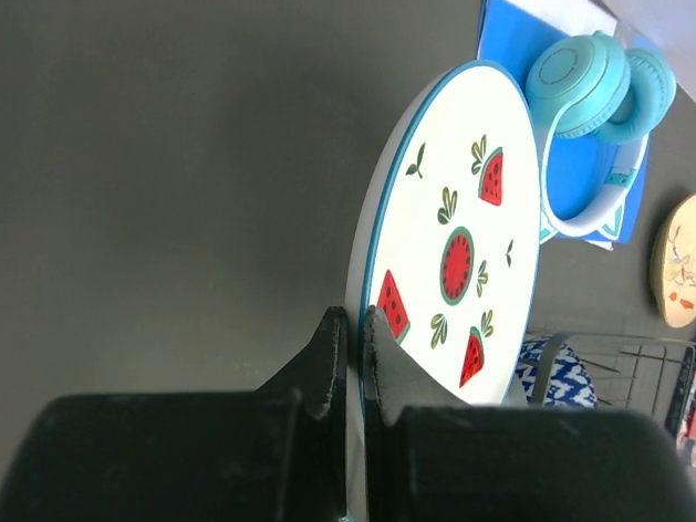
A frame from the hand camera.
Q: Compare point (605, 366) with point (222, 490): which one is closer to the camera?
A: point (222, 490)
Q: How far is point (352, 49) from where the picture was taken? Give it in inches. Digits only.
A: 11.9
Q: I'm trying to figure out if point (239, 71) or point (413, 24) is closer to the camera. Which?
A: point (239, 71)
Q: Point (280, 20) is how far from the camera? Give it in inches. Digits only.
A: 10.7
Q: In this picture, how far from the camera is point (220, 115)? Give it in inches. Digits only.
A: 10.2
